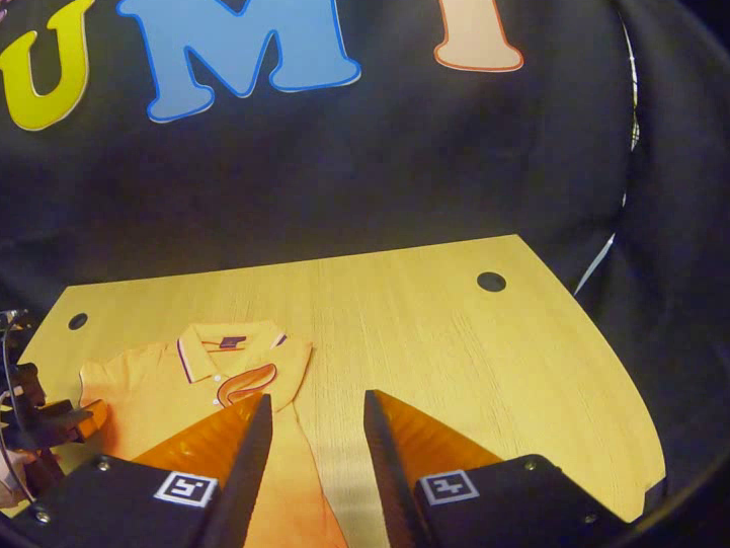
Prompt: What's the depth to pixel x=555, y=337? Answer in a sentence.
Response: It's roughly 441 mm from the lens.

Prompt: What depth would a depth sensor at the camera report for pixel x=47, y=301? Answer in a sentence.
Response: It's 614 mm away.

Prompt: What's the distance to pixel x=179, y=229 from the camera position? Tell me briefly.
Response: About 578 mm from the camera.

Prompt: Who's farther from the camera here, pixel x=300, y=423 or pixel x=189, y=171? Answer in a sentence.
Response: Pixel x=189, y=171 is the farther one.

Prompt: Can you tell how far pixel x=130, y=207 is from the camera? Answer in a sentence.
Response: I'd say 519 mm.

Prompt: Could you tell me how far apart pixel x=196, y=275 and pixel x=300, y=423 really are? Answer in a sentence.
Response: That's roughly 460 mm.

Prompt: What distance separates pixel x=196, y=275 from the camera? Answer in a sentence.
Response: The camera is 642 mm from pixel x=196, y=275.

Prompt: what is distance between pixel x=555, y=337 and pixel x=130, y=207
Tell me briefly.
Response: 825 mm or so.

